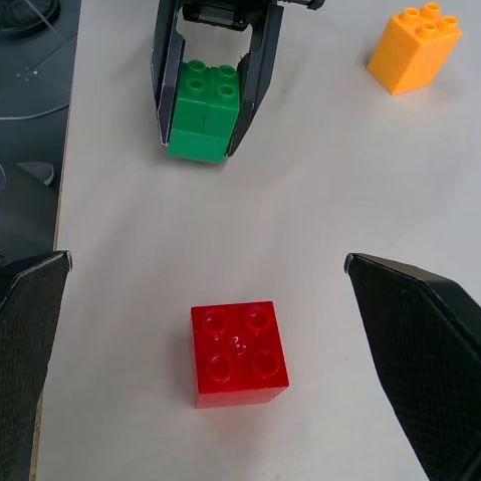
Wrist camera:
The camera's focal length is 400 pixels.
Question: if the fingers only open to 3cm, is the small green studded plastic brick @ (222, 114) too wide for them? Write 1 for yes and 0 for no.
Answer: 0

Question: Down or up in the picture: which way must the small green studded plastic brick @ (222, 114) go to end up at the red cube @ (240, 365)?
Answer: down

